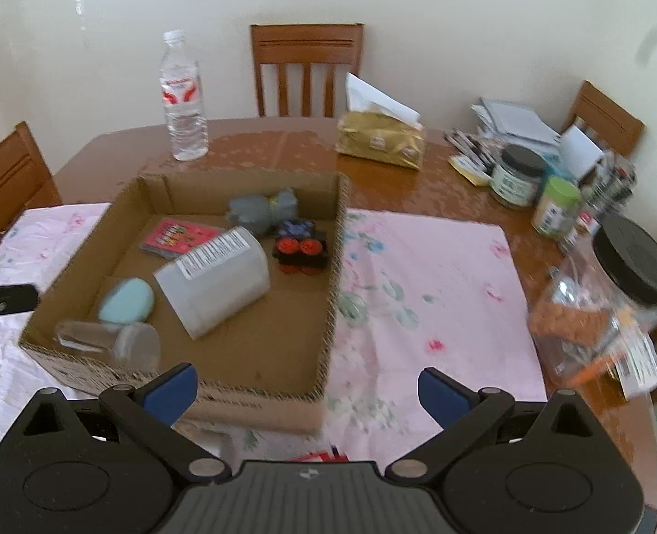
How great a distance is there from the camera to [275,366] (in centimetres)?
26.0

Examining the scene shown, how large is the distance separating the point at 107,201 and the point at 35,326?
29.5 centimetres

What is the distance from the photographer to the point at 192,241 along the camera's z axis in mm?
342

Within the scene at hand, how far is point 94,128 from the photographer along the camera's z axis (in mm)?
1228

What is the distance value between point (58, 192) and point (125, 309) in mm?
411

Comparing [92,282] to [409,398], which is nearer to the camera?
[409,398]

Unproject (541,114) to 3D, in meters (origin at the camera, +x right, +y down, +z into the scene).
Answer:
(0.893, -0.648, 1.129)

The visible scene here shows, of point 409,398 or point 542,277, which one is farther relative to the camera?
point 542,277

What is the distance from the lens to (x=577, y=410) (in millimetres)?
66

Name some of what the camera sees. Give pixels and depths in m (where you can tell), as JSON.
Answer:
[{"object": "cardboard box", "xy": [334, 267]}, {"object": "white plastic bottle", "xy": [214, 279], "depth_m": 0.242}, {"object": "big clear jar", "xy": [606, 304]}, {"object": "clear cup", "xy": [108, 341]}]

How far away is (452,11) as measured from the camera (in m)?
0.901

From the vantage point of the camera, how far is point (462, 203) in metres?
0.449

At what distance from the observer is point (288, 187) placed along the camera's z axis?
36.2 cm

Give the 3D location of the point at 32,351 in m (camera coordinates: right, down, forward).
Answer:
(-0.228, 0.061, 0.186)

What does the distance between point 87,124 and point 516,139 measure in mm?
1740

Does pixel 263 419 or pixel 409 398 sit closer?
pixel 263 419

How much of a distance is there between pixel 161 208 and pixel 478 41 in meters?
1.218

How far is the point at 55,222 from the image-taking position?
400mm
